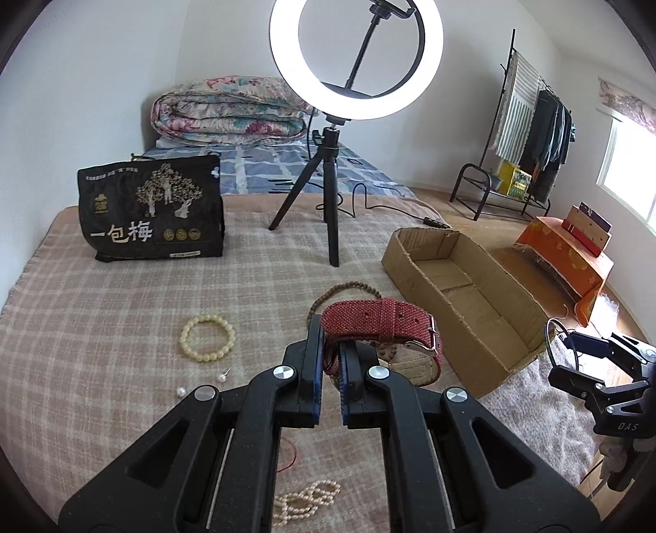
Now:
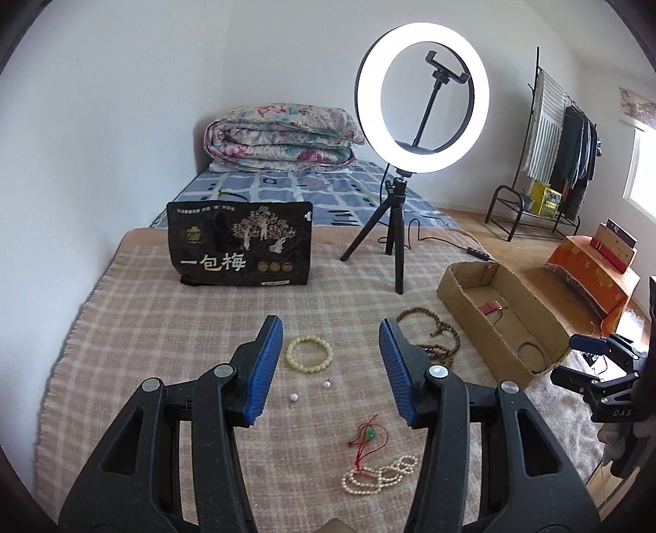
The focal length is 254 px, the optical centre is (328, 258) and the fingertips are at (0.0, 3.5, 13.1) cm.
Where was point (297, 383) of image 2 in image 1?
[188, 374]
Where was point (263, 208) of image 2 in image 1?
[165, 165]
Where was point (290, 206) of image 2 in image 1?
[194, 162]
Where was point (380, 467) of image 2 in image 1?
[286, 493]
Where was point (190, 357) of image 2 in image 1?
[86, 339]
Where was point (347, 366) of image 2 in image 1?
[251, 355]
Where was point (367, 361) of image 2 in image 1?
[279, 349]
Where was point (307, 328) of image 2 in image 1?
[210, 306]
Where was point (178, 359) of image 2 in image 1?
[76, 342]
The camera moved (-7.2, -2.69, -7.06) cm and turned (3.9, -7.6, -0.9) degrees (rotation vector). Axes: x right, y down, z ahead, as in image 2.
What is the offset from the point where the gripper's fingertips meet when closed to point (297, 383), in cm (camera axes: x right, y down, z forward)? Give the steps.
In image 1: (188, 374)
Lens distortion: too large to triangulate
Depth by eye: about 27.5 cm
Right of the camera: about -3.8 cm
Down from the camera: about 14.9 cm
Offset = (right, down, depth) - fingertips = (-3.8, 14.9, 27.5) - (0.0, 3.5, 13.1) = (-3.8, 11.4, 14.4) cm
Would closing now pinch that exact spot? no
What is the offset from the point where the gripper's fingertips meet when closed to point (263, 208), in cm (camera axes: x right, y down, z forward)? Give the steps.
In image 1: (165, 165)
Lens distortion: too large to triangulate
Depth by eye: about 35.8 cm
Right of the camera: about -9.5 cm
Down from the camera: about -7.4 cm
Offset = (right, down, depth) - fingertips = (-9.5, -7.4, 35.8) - (0.0, 3.5, 13.1) = (-9.5, -10.9, 22.7) cm
Would closing now pinch that exact spot? no
